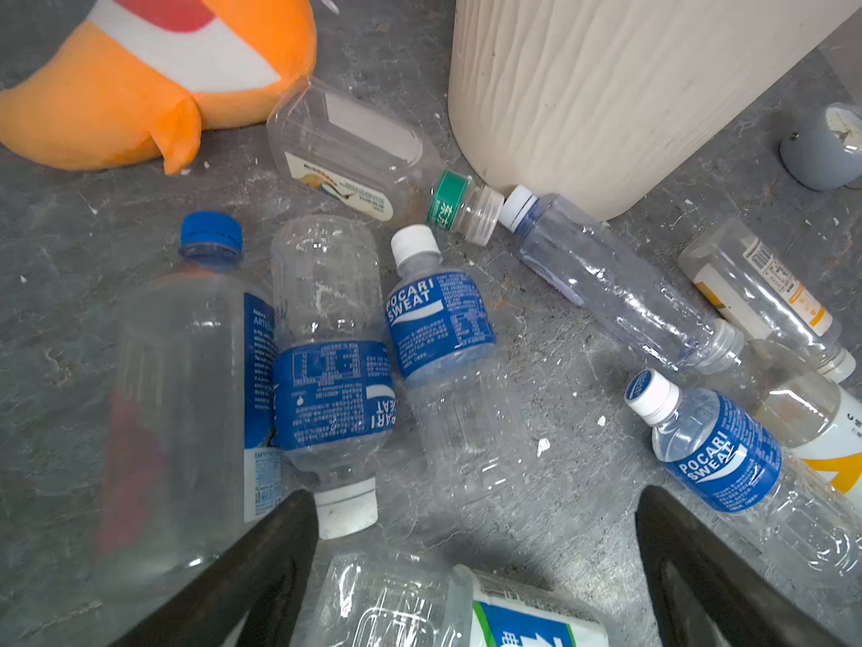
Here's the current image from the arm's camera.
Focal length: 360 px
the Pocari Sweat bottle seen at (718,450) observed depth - 22cm
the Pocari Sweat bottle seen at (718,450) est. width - 6cm
